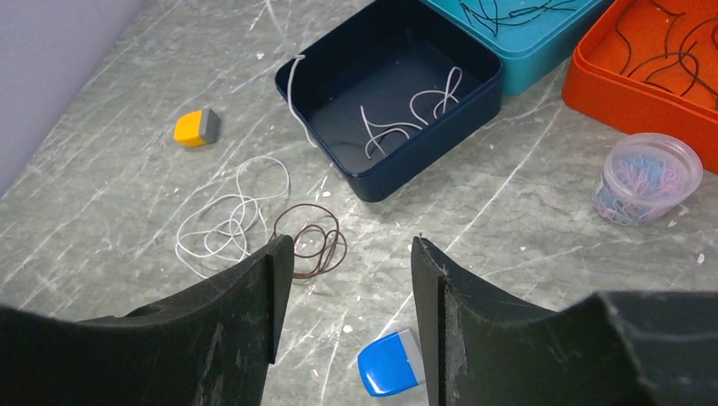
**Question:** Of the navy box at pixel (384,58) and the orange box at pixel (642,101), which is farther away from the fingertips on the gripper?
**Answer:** navy box

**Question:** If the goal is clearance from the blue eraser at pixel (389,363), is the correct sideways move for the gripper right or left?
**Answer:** left

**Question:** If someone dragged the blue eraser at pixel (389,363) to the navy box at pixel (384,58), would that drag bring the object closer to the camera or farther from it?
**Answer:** farther

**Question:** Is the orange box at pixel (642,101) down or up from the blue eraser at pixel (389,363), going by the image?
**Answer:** up

